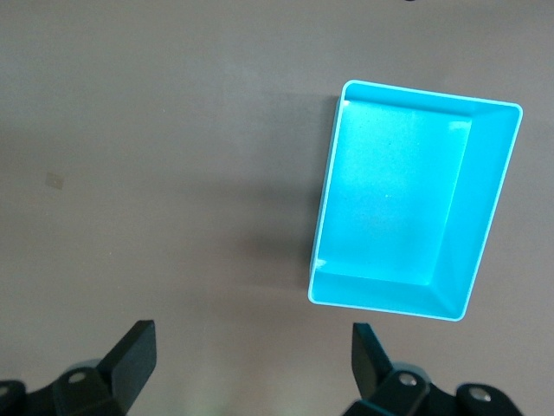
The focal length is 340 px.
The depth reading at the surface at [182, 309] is 62 centimeters.
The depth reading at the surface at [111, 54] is 52 centimeters.
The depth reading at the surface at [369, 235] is 58 centimeters.
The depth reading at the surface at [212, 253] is 59 centimeters.
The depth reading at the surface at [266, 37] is 52 centimeters.
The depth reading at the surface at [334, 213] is 57 centimeters.
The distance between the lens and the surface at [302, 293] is 61 centimeters.
